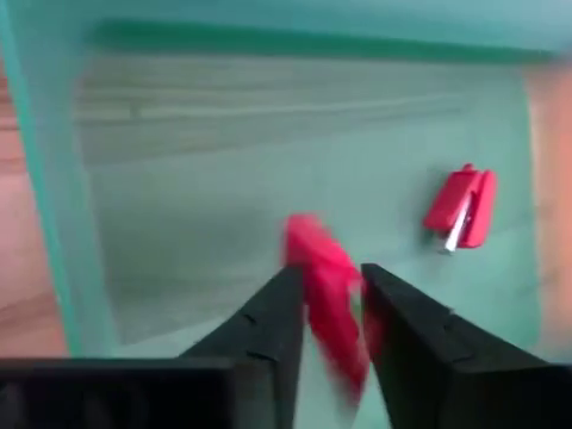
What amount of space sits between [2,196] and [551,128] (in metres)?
0.273

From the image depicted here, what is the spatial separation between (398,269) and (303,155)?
2.89 inches

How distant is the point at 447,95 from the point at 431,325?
158 millimetres

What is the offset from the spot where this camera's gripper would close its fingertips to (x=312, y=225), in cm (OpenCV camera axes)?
(-0.2, -1.5, 4.9)

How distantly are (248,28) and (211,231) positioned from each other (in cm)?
7.1

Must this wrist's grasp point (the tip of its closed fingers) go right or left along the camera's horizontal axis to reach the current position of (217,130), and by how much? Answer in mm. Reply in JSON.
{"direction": "left", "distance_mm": 37}

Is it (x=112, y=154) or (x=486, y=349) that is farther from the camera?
(x=112, y=154)

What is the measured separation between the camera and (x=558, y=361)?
0.232 m

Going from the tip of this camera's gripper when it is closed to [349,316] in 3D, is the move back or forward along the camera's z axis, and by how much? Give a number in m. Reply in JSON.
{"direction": "back", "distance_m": 0.018}

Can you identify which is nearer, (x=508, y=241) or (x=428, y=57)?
(x=428, y=57)

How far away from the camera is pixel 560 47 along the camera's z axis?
0.198 meters

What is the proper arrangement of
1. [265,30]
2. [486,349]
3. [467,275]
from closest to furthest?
[486,349] < [265,30] < [467,275]

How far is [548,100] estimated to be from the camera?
0.228 meters

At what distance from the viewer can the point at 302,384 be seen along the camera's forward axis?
0.158m

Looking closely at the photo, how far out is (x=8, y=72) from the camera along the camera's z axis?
0.108m

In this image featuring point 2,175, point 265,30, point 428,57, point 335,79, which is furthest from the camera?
point 428,57

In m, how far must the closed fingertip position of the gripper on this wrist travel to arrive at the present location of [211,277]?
0.050

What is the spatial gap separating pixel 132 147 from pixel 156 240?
0.031 m

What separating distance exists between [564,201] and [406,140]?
0.137 m

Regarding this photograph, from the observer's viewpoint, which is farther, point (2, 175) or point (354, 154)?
point (354, 154)

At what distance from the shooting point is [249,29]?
0.428 feet

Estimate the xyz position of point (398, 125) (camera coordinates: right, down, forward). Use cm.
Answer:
(5.2, -4.1, 17.8)

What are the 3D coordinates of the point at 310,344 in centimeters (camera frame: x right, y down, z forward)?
(1.0, 5.4, 15.9)

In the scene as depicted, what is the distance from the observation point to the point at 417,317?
0.071 metres

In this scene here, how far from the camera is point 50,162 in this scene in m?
0.114

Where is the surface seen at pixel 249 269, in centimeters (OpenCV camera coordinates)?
(-1.4, 2.1, 14.6)

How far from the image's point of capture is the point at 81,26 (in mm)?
113
